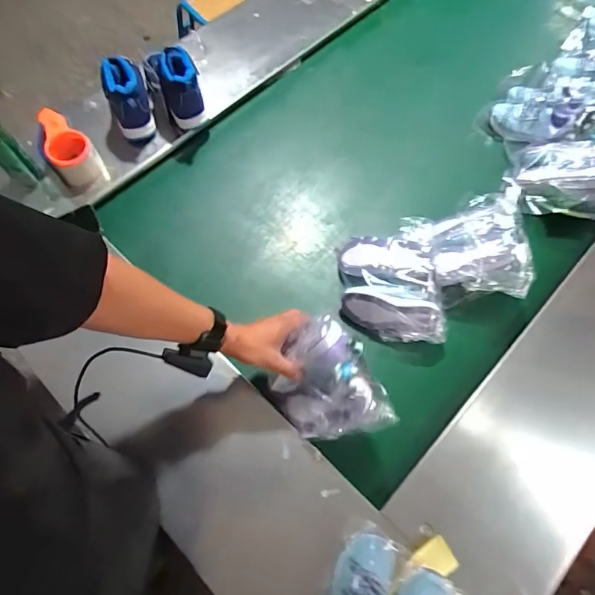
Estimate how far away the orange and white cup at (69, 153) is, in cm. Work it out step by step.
Endpoints: (44, 108), (106, 181)
Actual span ≈ 19.4 cm
Span in the image = √((106 - 44)² + (181 - 108)²) = 96 px
Focal length ≈ 420 px
Distance from the camera = focal length × actual span / span in the image = 420 × 19.4 / 96 = 84.9 cm
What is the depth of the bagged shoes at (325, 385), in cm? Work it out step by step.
Endpoints: (312, 317), (370, 432)
Actual span ≈ 20.5 cm
Span in the image = √((370 - 312)² + (432 - 317)²) = 129 px
Distance from the camera = focal length × actual span / span in the image = 420 × 20.5 / 129 = 66.7 cm
